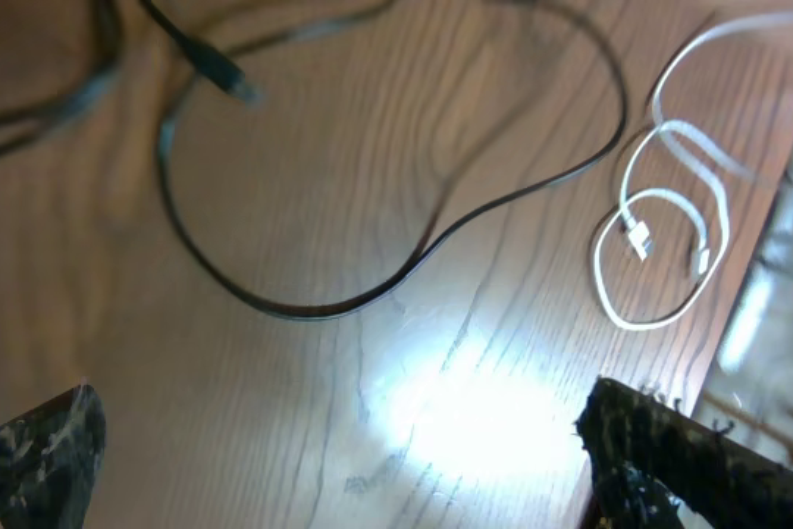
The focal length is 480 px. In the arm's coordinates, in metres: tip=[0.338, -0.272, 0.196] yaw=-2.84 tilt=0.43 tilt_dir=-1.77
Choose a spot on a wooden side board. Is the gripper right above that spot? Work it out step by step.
Wooden side board: pixel (376, 419)
Spot straight below the gripper: (264, 302)
Gap right in the picture ≈ 0.075 m
Gap up in the picture ≈ -0.082 m
Picture right, in the arm's axes = (cos(yaw), sin(yaw)) = (cos(-2.84), sin(-2.84)) = (-0.955, -0.297)
Picture up, in the arm's axes = (-sin(yaw), cos(yaw)) = (0.297, -0.955)
Move = gap right × picture right + gap up × picture up = 0.075 × (-0.955, -0.297) + (-0.082) × (0.297, -0.955) = (-0.096, 0.056) m
New position = tip + move = (0.338, -0.272) + (-0.096, 0.056) = (0.242, -0.216) m
Distance to move = √((-0.096)² + 0.056²) = 0.111 m
Lined up (within 0.02 m)? 0.111 ≥ 0.02, so no
